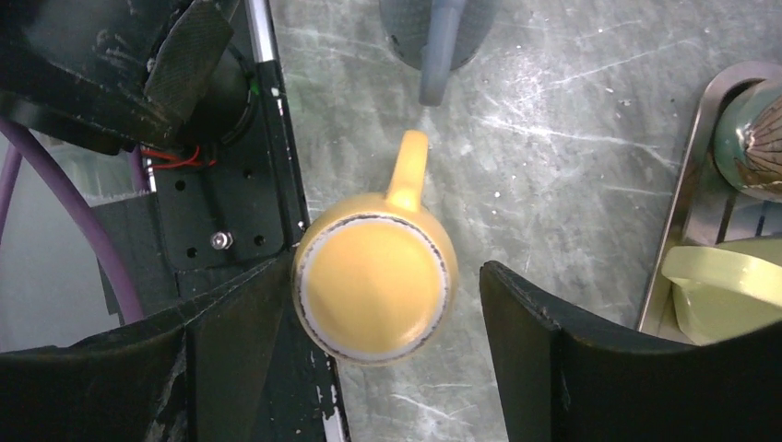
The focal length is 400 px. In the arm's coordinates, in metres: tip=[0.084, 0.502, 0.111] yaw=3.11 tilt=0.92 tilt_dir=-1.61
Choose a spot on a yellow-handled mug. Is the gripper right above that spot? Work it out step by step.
Yellow-handled mug: at (375, 272)
Spot straight below the gripper: (382, 269)
Offset right in the image: about -0.002 m
Offset up in the image: about -0.001 m
Image right, in the arm's axes = (cos(yaw), sin(yaw)) = (cos(3.11), sin(3.11)) = (-1.000, 0.032)
Image up, in the arm's axes = (-sin(yaw), cos(yaw)) = (-0.032, -1.000)
Move = offset right * image right + offset up * image up = -0.002 * (-1.000, 0.032) + (-0.001) * (-0.032, -1.000) = (0.002, 0.001) m
Goal = tip + move = (0.084, 0.502) + (0.002, 0.001) = (0.086, 0.503) m
Length of the move = sqrt(0.002^2 + 0.001^2) = 0.002 m
Lined up (within 0.02 m)? 0.002 < 0.02, so yes
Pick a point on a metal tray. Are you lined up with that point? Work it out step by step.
Metal tray: at (715, 215)
Spot straight below the gripper: (382, 269)
Offset right in the image: about 0.208 m
Offset up in the image: about 0.026 m
Image right, in the arm's axes = (cos(yaw), sin(yaw)) = (cos(3.11), sin(3.11)) = (-1.000, 0.032)
Image up, in the arm's axes = (-sin(yaw), cos(yaw)) = (-0.032, -1.000)
Move = offset right * image right + offset up * image up = 0.208 * (-1.000, 0.032) + 0.026 * (-0.032, -1.000) = (-0.209, -0.019) m
Goal = tip + move = (0.084, 0.502) + (-0.209, -0.019) = (-0.125, 0.483) m
Length of the move = sqrt((-0.209)^2 + (-0.019)^2) = 0.210 m
Lined up (within 0.02 m)? 0.210 >= 0.02, so no
